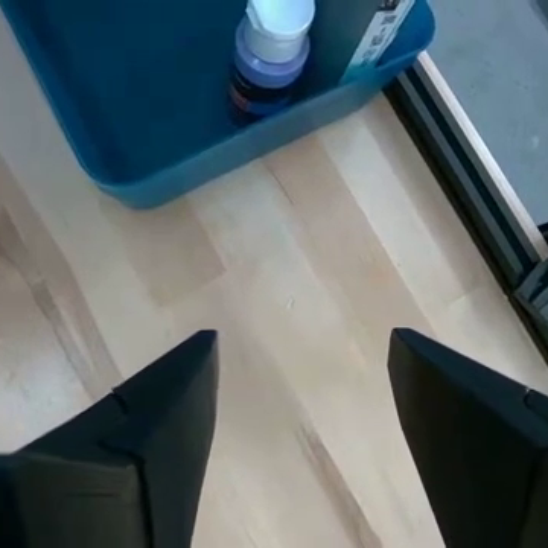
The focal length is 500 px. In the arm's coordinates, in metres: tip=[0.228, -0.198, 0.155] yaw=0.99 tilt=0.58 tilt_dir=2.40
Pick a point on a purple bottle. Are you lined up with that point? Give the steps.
Purple bottle: pixel (273, 29)
Where the gripper would land: (254, 368)
Error right in the image ≈ -0.003 m
Error up in the image ≈ 0.128 m
Image right, in the arm's axes = (cos(yaw), sin(yaw)) = (cos(0.99), sin(0.99)) = (0.549, 0.836)
Image up, in the arm's axes = (-sin(yaw), cos(yaw)) = (-0.836, 0.549)
Move = error right × image right + error up × image up = -0.003 × (0.549, 0.836) + 0.128 × (-0.836, 0.549) = (-0.109, 0.068) m
Target = tip + move = (0.228, -0.198) + (-0.109, 0.068) = (0.119, -0.130) m
Length of the move = √((-0.109)² + 0.068²) = 0.128 m
Lined up (within 0.02 m)? 0.128 ≥ 0.02, so no
